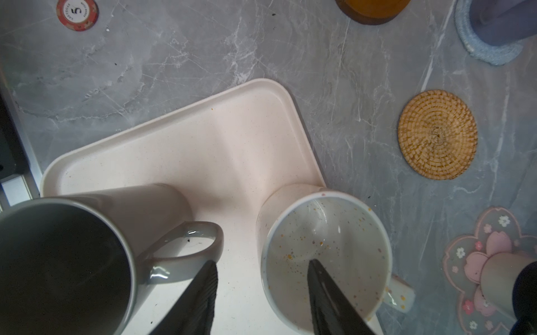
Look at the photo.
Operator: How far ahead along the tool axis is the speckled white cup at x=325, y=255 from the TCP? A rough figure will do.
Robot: 8 centimeters along the approach axis.
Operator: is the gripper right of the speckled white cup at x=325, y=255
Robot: no
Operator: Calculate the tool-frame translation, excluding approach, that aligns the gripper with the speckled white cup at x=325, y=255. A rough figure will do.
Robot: It's 7 centimeters right and 9 centimeters down in the gripper's frame.
